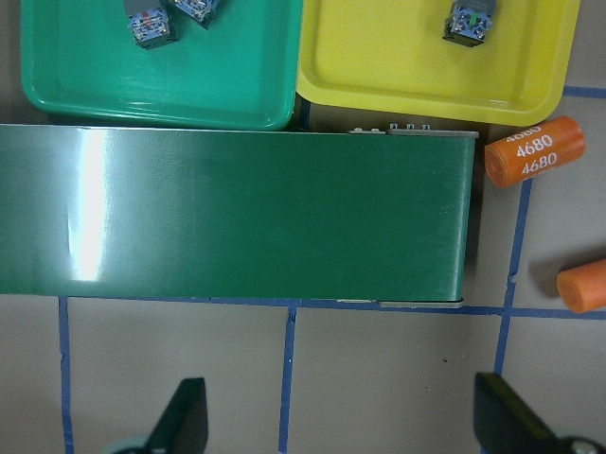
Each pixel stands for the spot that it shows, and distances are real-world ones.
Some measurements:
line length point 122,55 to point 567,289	0.512 m
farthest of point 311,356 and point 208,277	point 311,356
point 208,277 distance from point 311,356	0.165 m
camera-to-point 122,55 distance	0.422 m
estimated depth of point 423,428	0.510 m
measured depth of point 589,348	0.499 m
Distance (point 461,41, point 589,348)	0.370 m
